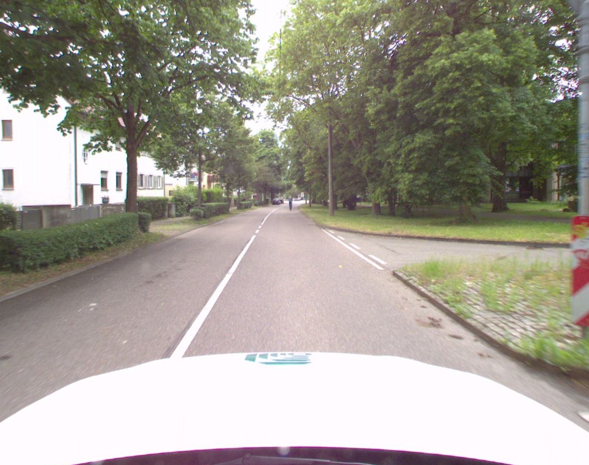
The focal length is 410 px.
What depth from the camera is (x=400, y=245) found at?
13.5 meters

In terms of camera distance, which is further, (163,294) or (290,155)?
(290,155)

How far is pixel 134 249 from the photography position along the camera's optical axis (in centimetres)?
1243

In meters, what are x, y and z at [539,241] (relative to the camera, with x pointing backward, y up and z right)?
(-12.94, -0.23, 7.35)

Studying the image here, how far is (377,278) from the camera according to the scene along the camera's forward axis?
7904mm

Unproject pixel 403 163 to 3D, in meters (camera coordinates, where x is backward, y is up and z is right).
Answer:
(-19.06, 3.18, 4.96)

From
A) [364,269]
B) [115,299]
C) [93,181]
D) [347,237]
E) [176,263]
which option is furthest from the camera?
[93,181]

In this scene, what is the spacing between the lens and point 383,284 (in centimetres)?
735

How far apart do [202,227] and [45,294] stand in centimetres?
1632

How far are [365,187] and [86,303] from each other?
30010 millimetres

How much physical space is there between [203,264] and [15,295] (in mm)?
3871

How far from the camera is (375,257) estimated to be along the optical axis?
1064 cm

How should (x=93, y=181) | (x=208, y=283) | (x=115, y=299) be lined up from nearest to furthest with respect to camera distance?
(x=115, y=299) → (x=208, y=283) → (x=93, y=181)

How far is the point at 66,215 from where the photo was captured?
16940 millimetres

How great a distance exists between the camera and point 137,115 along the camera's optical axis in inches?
659

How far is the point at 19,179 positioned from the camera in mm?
22370

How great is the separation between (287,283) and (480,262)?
3.40 m

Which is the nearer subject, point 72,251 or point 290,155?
point 72,251

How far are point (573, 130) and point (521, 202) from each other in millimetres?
19206

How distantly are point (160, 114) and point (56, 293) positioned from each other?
808cm

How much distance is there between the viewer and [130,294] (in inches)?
261

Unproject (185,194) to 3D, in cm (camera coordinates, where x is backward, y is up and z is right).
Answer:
(-3557, 333, -966)

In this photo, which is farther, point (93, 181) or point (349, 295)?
point (93, 181)
